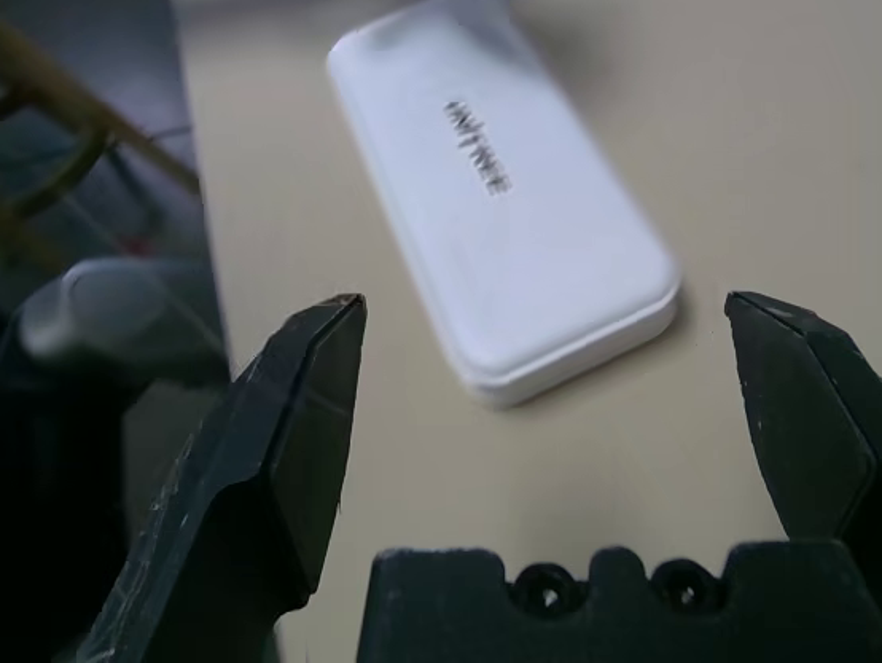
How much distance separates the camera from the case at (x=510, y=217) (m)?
0.260
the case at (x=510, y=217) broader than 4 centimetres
yes
